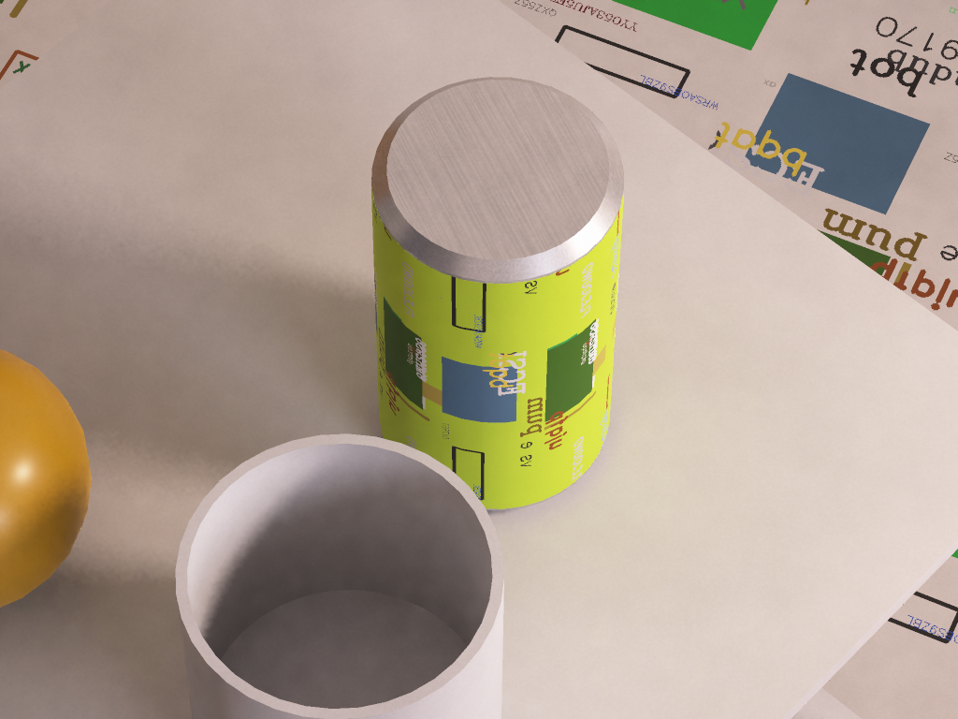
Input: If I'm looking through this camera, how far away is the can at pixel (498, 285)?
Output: 95.0 cm
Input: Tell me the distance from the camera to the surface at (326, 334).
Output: 108.1 cm
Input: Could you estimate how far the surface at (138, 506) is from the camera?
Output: 104.9 cm
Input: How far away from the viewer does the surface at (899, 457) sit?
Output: 105.9 cm
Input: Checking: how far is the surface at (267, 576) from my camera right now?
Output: 101.0 cm
